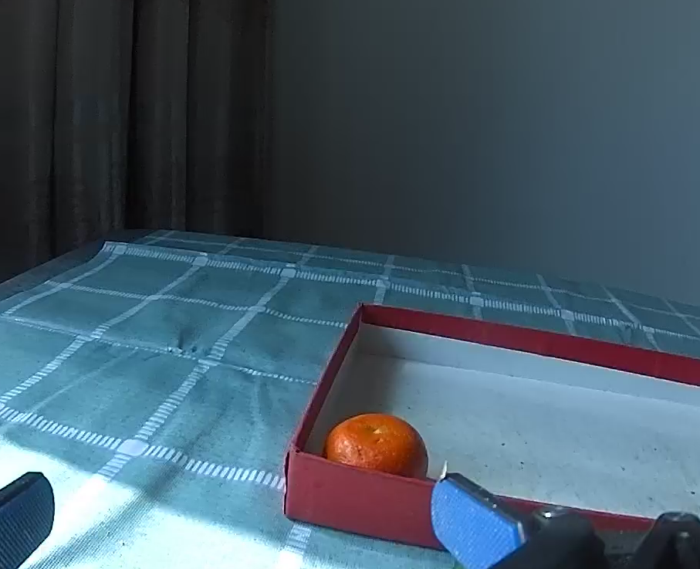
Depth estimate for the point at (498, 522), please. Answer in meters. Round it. Roughly 0.11 meters
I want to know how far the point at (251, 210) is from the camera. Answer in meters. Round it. Roughly 1.37 meters
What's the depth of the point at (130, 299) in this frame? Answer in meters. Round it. Roughly 0.45 meters
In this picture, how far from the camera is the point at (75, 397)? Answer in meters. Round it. Roughly 0.29 meters
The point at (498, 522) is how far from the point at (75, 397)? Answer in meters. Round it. Roughly 0.26 meters
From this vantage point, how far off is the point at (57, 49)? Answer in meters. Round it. Roughly 0.75 meters
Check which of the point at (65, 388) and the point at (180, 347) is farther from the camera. The point at (180, 347)
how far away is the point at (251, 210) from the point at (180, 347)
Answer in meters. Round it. Roughly 1.04 meters
